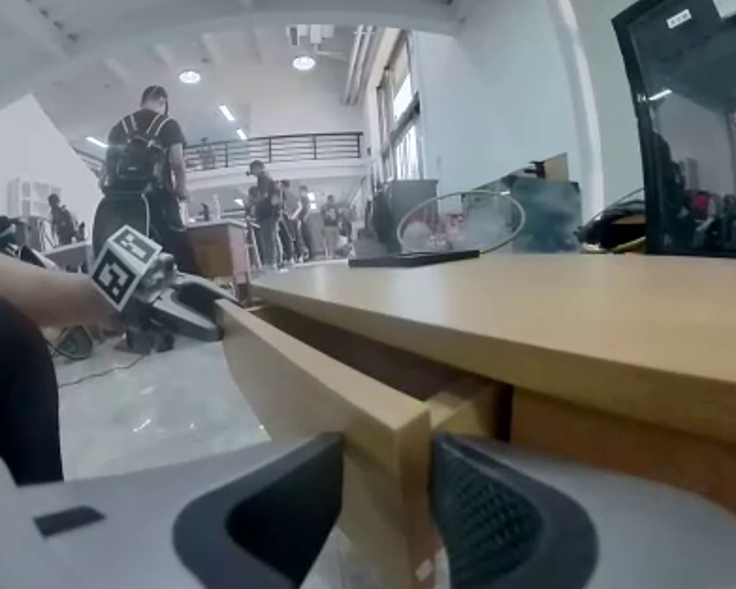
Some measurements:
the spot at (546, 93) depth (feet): 4.6
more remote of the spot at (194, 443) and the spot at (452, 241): spot at (452, 241)
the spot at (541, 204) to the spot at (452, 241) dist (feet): 2.1
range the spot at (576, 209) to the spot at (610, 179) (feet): 1.0
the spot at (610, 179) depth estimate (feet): 4.1
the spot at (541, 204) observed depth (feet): 4.2
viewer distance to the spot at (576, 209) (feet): 4.3
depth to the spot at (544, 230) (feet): 4.3
